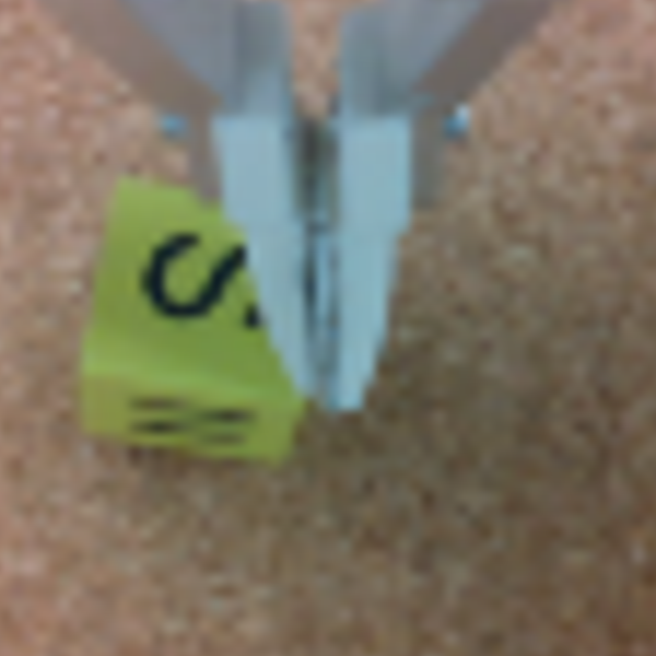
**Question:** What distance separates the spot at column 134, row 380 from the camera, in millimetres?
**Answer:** It's 180 millimetres away.

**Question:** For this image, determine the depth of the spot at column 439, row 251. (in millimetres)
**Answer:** Estimated at 231 millimetres.

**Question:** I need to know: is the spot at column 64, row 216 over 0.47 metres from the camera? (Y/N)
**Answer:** N.

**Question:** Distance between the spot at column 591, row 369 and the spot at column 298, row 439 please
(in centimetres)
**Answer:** Around 5.3 centimetres.

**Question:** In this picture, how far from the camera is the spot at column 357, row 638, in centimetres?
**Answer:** I'd say 20.3 centimetres.

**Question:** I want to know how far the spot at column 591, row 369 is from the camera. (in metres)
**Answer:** Estimated at 0.217 metres.

